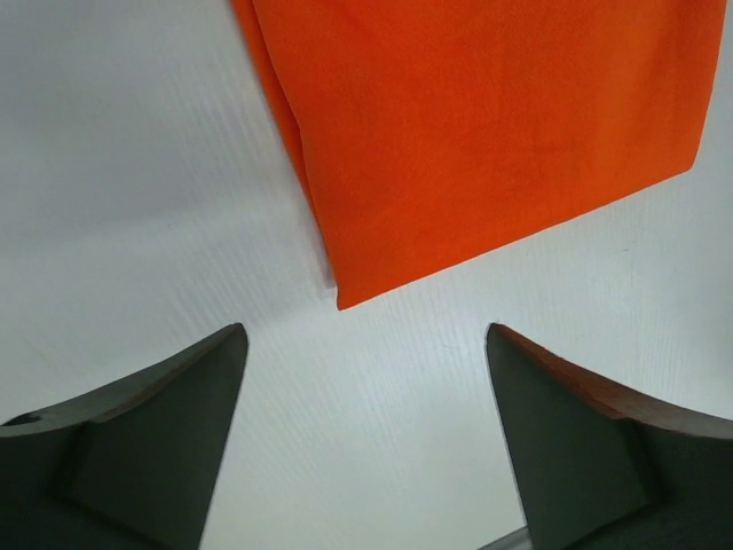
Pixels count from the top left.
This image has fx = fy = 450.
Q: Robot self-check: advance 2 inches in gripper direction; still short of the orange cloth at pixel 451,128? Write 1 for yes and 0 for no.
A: 1
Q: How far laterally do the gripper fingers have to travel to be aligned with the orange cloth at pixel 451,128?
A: Right by 37 millimeters
